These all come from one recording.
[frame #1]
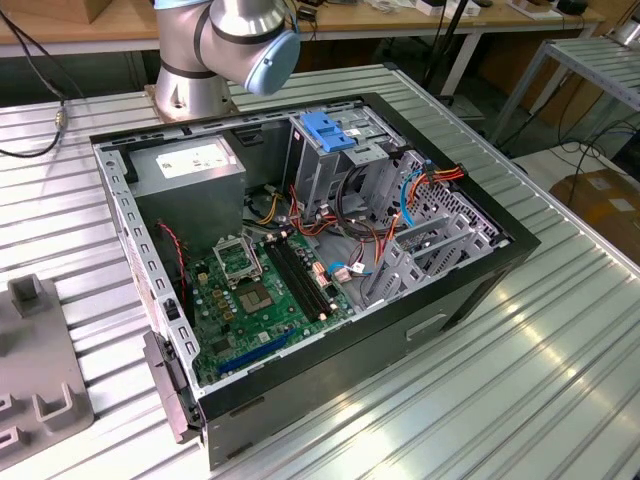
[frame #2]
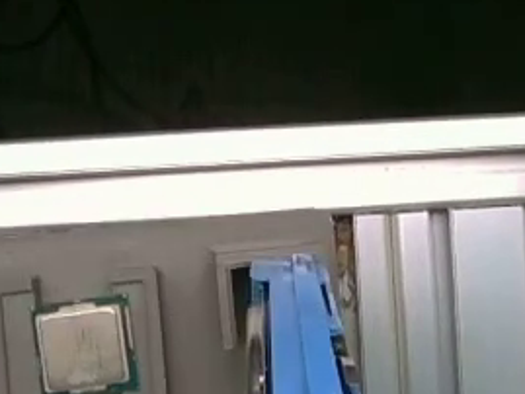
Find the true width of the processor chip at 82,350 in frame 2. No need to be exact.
approximately 35 millimeters
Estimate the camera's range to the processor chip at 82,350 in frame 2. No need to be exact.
approximately 298 millimeters
